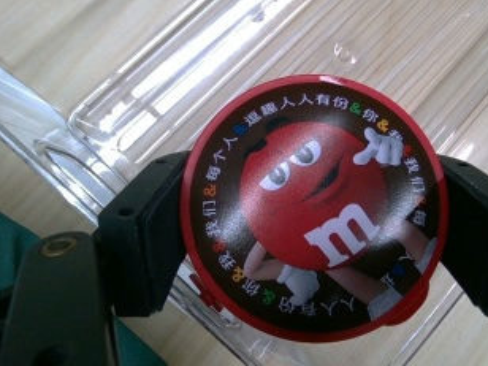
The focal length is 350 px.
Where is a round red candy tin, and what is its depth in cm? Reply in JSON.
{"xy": [314, 206], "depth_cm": 7.1}
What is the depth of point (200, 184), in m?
0.073
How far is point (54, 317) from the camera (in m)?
0.050
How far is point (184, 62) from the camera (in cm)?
17.7
